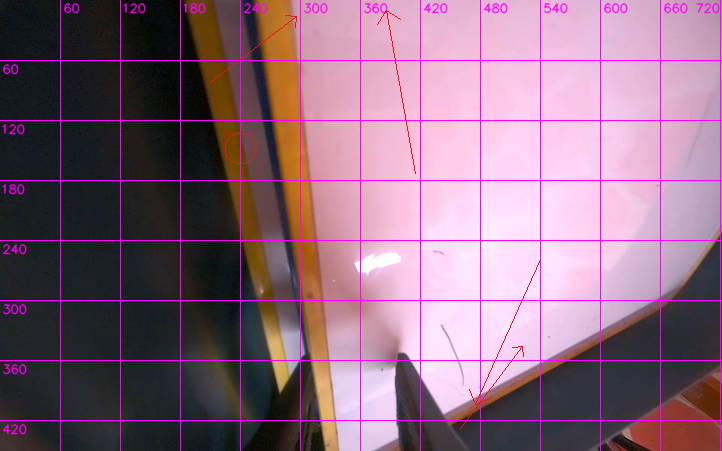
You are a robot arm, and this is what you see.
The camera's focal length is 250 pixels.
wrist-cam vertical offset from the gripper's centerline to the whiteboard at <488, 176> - Up 66 millimetres
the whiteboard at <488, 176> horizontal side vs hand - Right
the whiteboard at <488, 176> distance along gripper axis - 9 millimetres
